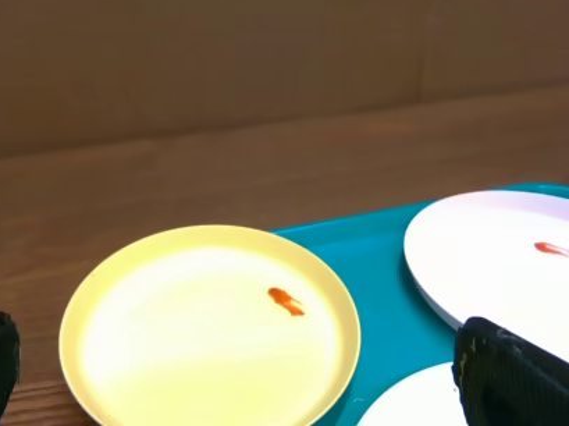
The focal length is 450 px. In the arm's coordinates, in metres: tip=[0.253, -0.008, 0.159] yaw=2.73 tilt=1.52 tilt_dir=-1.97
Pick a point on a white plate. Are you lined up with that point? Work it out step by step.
White plate: at (527, 259)
Where the gripper would land if lowered vertically: below the image
Error right in the image ≈ 0.206 m
Error up in the image ≈ 0.199 m
Image right, in the arm's axes = (cos(yaw), sin(yaw)) = (cos(2.73), sin(2.73)) = (-0.916, 0.400)
Image up, in the arm's axes = (-sin(yaw), cos(yaw)) = (-0.400, -0.916)
Move = error right × image right + error up × image up = 0.206 × (-0.916, 0.400) + 0.199 × (-0.400, -0.916) = (-0.268, -0.100) m
Goal = tip + move = (0.253, -0.008) + (-0.268, -0.100) = (-0.015, -0.108) m
Length of the move = √((-0.268)² + (-0.100)²) = 0.286 m
Lined up (within 0.02 m)? 0.286 ≥ 0.02, so no
